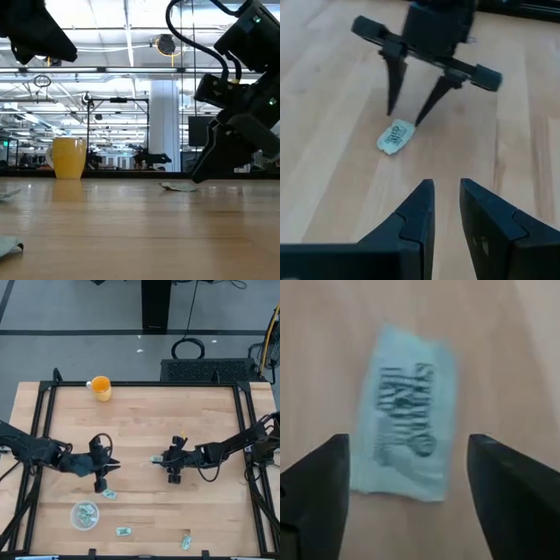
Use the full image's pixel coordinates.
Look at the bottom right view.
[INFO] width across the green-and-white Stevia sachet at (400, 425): 0.03 meters
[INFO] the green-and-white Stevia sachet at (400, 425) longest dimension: 0.06 meters
